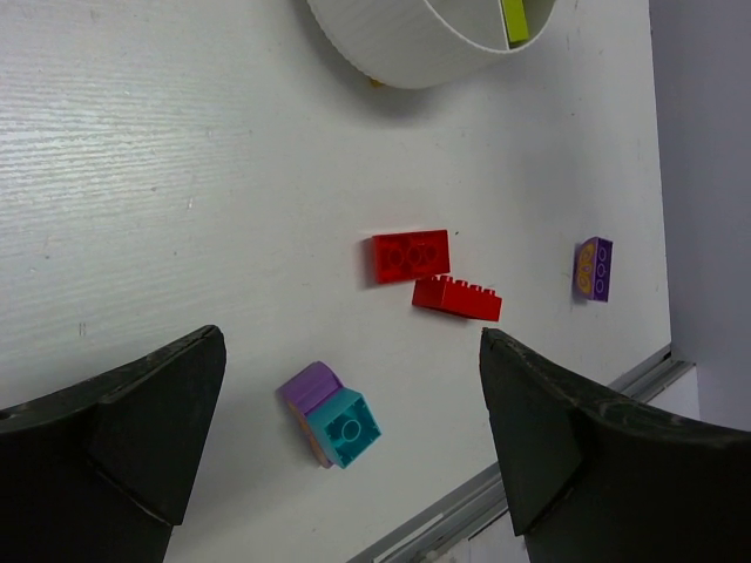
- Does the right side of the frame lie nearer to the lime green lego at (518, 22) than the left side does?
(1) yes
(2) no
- 1
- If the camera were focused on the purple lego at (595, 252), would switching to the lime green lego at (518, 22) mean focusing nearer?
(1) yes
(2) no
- 1
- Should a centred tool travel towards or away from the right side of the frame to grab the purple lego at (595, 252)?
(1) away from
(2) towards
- 2
